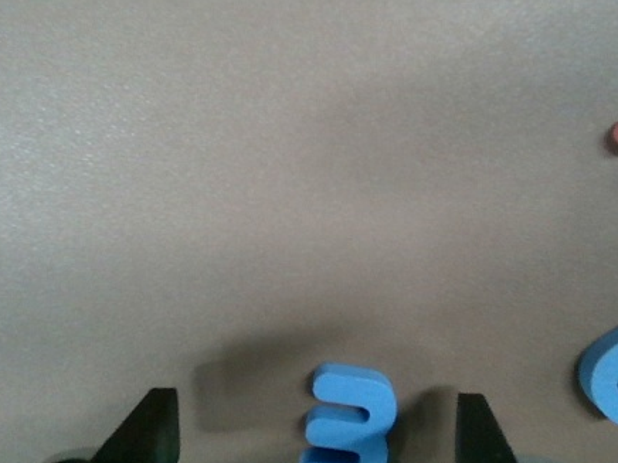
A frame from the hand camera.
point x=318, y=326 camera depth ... 15.7 centimeters.
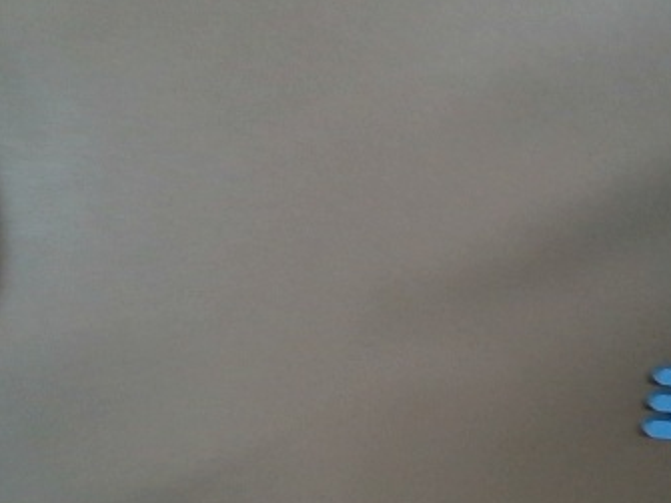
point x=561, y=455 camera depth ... 38.9 centimeters.
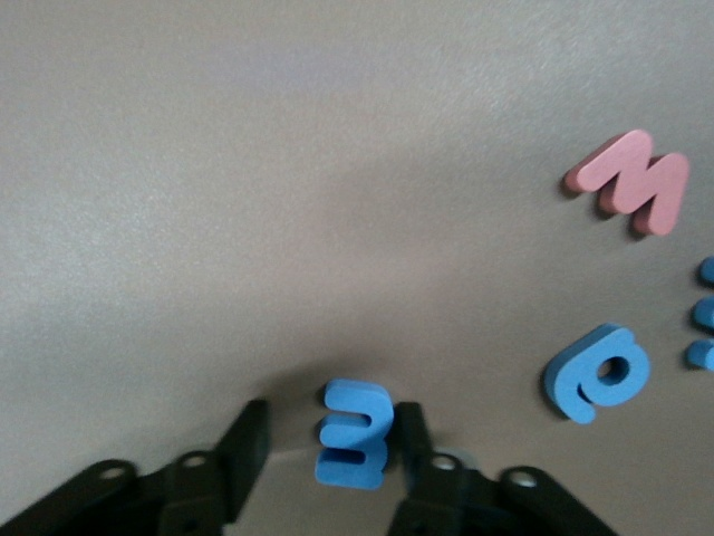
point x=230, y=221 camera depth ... 14.3 centimeters.
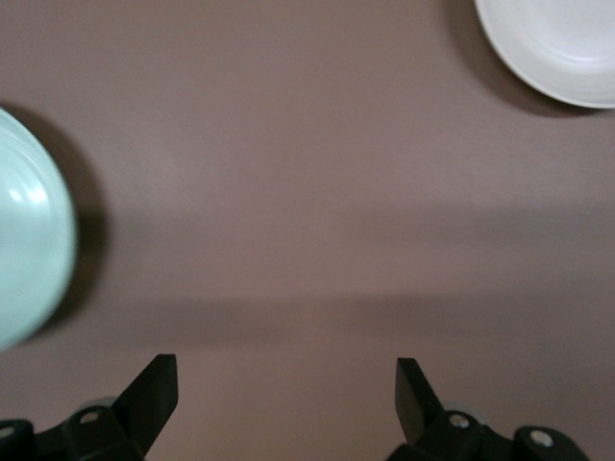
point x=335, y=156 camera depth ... 28.9 centimeters.
